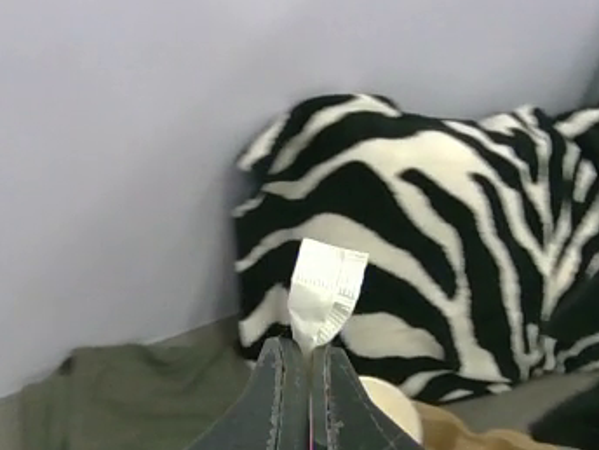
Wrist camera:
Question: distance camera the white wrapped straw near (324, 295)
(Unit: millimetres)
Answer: 140 millimetres.

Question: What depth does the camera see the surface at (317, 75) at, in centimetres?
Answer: Looks like 72 centimetres.

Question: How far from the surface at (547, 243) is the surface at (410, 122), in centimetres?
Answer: 21 centimetres or so.

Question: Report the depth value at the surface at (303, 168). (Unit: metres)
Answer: It's about 0.72 metres away.

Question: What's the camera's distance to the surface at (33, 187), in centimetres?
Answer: Estimated at 62 centimetres.

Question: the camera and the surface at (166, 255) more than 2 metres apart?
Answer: no

